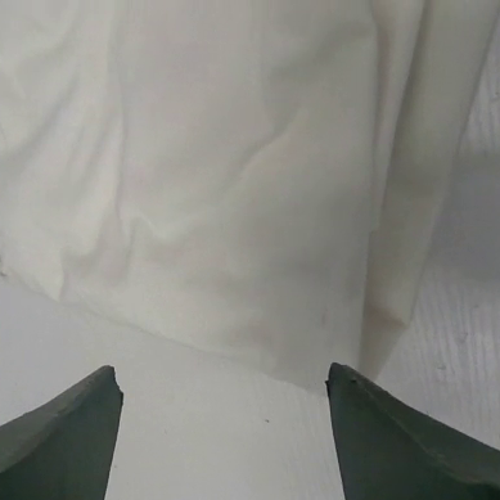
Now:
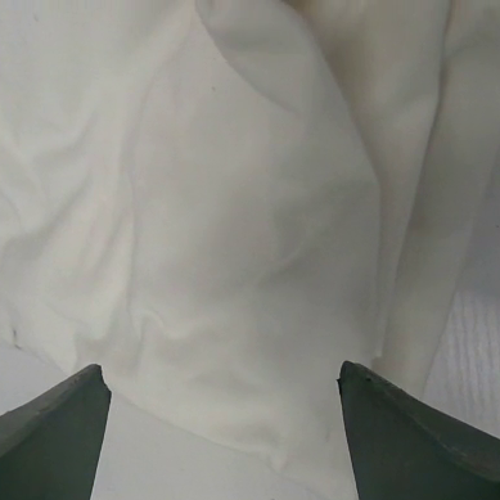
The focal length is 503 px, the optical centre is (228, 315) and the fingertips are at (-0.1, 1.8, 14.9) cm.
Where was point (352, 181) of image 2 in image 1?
[350, 22]
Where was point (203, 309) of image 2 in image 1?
[195, 202]
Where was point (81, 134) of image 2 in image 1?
[68, 32]
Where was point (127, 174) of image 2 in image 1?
[115, 72]
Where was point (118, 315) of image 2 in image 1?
[107, 223]
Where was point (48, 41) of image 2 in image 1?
out of view
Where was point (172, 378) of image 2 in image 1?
[163, 285]
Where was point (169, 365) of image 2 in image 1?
[159, 270]
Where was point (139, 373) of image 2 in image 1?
[129, 282]
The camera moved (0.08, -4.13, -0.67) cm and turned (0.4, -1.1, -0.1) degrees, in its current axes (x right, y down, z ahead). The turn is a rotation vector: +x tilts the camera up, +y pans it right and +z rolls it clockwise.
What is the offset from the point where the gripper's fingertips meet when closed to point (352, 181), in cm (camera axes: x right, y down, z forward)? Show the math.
In image 1: (350, 22)
Lens distortion: small
Corrected for the turn = (350, 22) rotated by (-0.4, 1.1, 0.1) degrees = (360, 25)
Disparity in y = 25 - 181 = -156 px
Pixels from centre = 25 - 315 = -290 px
Depth = (focal length * move down - pixels from centre * move ahead) / disparity = (503 * (-4.13) - (-290) * (-0.67)) / (-156) = (-2077.39 - 194.3) / (-156) = -2271.69 / (-156) = 14.6 cm
Right of the camera = (x - centre x) * depth / focal length = (352 - 228) * 14.6 / 503 = 3.6 cm
Down from the camera = (y - centre y) * depth / focal length = (181 - 315) * 14.6 / 503 = -3.9 cm
Offset = (right, down, depth) - fingertips = (3.6, -3.9, 14.6) - (-0.1, 1.8, 14.9) = (3.7, -5.7, -0.3) cm
Between the fingers? no
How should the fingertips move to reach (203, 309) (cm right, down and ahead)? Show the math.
In image 1: (195, 202)
Lens distortion: small
Corrected for the turn = (195, 202) rotated by (-0.4, 1.1, 0.1) degrees = (205, 206)
Disparity in y = 206 - 309 = -103 px
Pixels from centre = 206 - 315 = -109 px
Depth = (focal length * move down - pixels from centre * move ahead) / disparity = (503 * (-4.13) - (-109) * (-0.67)) / (-103) = (-2077.39 - 73.03) / (-103) = -2150.42 / (-103) = 20.9 cm
Right of the camera = (x - centre x) * depth / focal length = (203 - 228) * 20.9 / 503 = -1.0 cm
Down from the camera = (y - centre y) * depth / focal length = (309 - 315) * 20.9 / 503 = -0.2 cm
Offset = (right, down, depth) - fingertips = (-1.0, -0.2, 20.9) - (-0.1, 1.8, 14.9) = (-0.9, -2.0, 6.0) cm
Between the fingers? no
